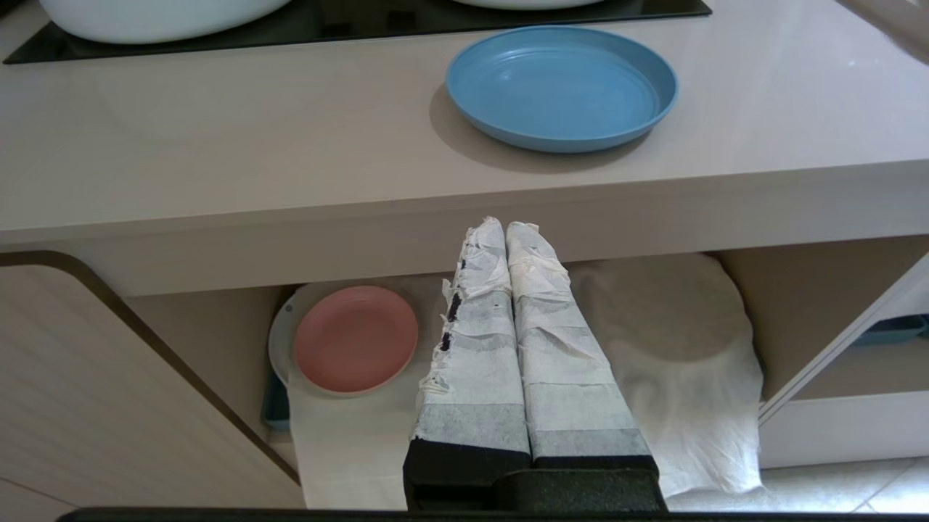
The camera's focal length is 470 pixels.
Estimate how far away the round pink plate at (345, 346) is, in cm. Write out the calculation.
True size ≈ 19.8 cm
Edges: (304, 374), (408, 305)
Size in pixels = √((408 − 304)² + (374 − 305)²) = 125 px
Depth = focal length × true size ÷ size in pixels = 470 × 19.8 ÷ 125 = 74.4 cm
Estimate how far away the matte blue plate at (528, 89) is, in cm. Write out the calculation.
True size ≈ 20.0 cm
Edges: (448, 89), (676, 89)
Size in pixels = 676 − 448 = 228 px
Depth = focal length × true size ÷ size in pixels = 470 × 20.0 ÷ 228 = 41.2 cm
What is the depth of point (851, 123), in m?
0.417
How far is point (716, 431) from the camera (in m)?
0.757
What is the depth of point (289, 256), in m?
0.402
